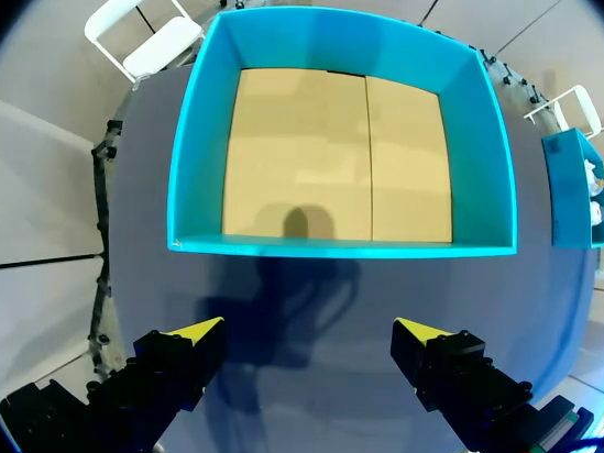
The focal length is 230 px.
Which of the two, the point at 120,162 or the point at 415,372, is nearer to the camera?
the point at 415,372

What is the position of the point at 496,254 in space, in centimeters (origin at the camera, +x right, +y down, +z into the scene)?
(21.4, 2.9, 18.8)

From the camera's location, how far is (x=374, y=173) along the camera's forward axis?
32.5 cm

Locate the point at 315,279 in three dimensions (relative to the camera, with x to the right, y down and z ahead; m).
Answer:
(0.018, 0.075, 0.322)

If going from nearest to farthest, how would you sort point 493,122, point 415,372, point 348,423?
point 415,372, point 493,122, point 348,423

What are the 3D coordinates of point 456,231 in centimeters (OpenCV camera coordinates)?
(24.7, 0.6, 31.6)

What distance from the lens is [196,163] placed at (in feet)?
0.719

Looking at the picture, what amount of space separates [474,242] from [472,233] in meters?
0.014

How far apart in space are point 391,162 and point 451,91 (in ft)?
0.606

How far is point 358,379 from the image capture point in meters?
0.317

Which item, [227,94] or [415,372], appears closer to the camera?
[415,372]

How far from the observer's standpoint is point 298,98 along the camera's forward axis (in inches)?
12.82

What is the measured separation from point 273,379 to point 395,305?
0.230 m

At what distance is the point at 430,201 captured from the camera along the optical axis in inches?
12.81

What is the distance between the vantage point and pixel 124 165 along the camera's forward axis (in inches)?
12.68

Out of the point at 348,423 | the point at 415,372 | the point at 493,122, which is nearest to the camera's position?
the point at 415,372

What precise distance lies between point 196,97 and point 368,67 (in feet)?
0.898

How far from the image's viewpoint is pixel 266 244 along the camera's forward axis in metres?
0.198

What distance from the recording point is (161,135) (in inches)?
12.79

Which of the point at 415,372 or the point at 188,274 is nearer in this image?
the point at 415,372

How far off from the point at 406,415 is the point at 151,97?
0.800 metres

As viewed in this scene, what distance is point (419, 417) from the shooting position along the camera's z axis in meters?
0.315

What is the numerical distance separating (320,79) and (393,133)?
5.81 inches
